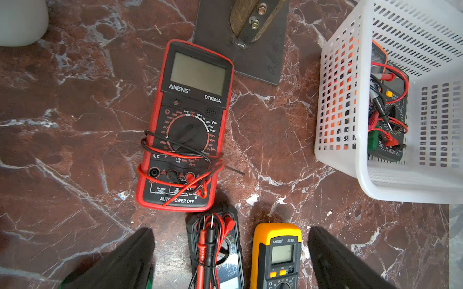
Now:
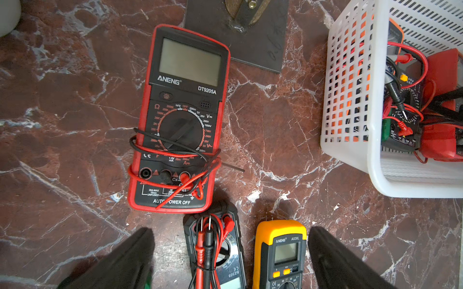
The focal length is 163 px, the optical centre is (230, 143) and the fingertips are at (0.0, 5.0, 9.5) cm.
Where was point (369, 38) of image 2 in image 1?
[355, 59]
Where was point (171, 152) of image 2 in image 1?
[178, 153]
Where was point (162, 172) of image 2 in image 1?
[169, 171]
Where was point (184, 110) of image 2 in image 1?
[192, 115]
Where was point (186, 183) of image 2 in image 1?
[191, 182]
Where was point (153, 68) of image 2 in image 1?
[165, 78]
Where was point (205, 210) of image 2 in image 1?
[208, 209]
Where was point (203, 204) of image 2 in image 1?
[206, 203]
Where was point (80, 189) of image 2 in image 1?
[89, 187]
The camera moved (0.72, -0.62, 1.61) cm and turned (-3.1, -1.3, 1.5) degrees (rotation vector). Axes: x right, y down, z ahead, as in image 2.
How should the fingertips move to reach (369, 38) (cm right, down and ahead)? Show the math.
Same point in image 1: (355, 59)
Lens distortion: small
With the camera's turn undone = (355, 59) rotated by (3.1, 1.3, -1.5) degrees = (363, 42)
Shift in x = 363 - 369 = -6 px, too small to triangulate
Depth by eye ~ 17.6 cm
Right of the camera ~ 15.1 cm
Down from the camera ~ -10.7 cm
From the fingertips = (right, down, depth) - fingertips = (15.1, -10.7, 17.6) - (0.0, 5.0, 9.5) = (15.1, -15.7, 8.1) cm
Between the fingers? no
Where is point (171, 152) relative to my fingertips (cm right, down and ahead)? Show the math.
Same point in image 1: (178, 153)
Lens distortion: small, but non-square pixels can throw off triangulation
Depth by eye ~ 16.2 cm
Right of the camera = (x - centre x) * depth / focal length = (171 - 230) * 16.2 / 163 = -5.9 cm
Down from the camera = (y - centre y) * depth / focal length = (152 - 143) * 16.2 / 163 = 0.9 cm
From the fingertips = (right, down, depth) - fingertips = (-5.9, 0.9, 16.2) - (0.0, 5.0, 9.5) = (-5.9, -4.1, 6.7) cm
Between the fingers? no
